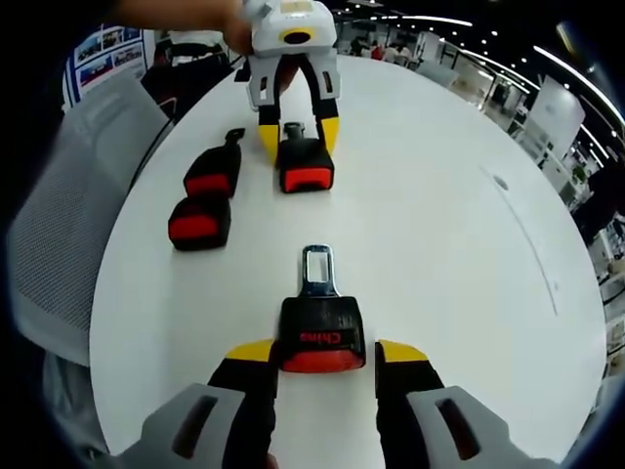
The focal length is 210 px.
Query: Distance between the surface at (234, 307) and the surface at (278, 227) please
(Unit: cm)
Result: 8 cm
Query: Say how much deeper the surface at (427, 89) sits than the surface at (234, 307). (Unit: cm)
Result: 50 cm
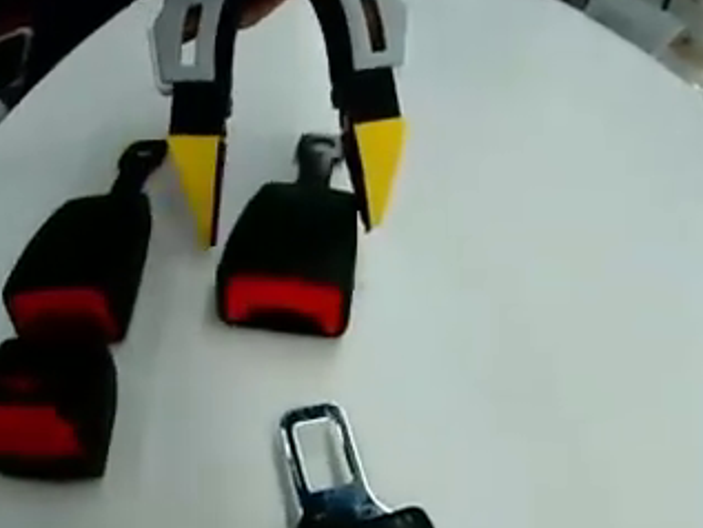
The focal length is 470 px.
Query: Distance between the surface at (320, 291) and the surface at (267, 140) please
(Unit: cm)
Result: 16 cm
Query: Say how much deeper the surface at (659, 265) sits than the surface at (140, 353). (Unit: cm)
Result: 10 cm
